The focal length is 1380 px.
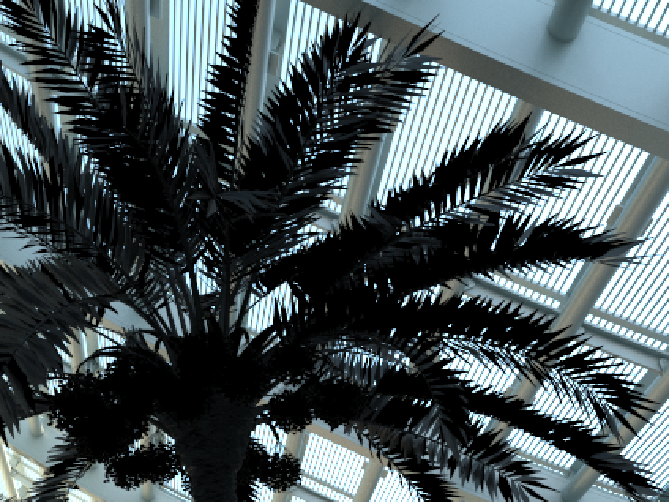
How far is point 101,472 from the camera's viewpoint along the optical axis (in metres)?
19.7

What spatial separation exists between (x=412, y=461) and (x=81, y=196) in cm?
294

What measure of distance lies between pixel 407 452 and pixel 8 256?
6.70 metres

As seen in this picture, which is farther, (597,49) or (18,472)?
(18,472)

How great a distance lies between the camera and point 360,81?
665 centimetres

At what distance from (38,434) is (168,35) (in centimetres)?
1011

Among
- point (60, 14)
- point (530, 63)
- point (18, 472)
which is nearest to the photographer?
point (60, 14)

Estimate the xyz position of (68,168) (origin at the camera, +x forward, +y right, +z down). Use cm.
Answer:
(721, -135, -41)

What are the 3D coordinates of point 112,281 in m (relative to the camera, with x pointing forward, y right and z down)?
(7.36, -1.17, 0.16)

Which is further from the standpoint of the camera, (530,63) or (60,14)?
(530,63)

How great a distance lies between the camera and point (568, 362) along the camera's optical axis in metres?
7.97

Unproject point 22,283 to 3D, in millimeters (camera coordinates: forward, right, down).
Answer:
(6467, -1450, 142)

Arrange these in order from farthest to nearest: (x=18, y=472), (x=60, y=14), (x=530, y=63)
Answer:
(x=18, y=472)
(x=530, y=63)
(x=60, y=14)

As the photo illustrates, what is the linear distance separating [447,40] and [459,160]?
1.69 m

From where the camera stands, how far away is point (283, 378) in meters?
7.58

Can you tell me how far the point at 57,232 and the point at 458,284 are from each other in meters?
4.71

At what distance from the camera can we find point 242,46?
7.98 meters

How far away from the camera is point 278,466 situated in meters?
8.43

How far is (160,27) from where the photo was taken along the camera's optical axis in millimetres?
11140

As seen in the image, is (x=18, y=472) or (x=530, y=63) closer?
(x=530, y=63)

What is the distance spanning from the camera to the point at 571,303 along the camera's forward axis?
11.0 m

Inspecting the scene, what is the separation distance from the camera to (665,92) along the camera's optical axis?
8.68m

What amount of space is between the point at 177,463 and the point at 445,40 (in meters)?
2.97
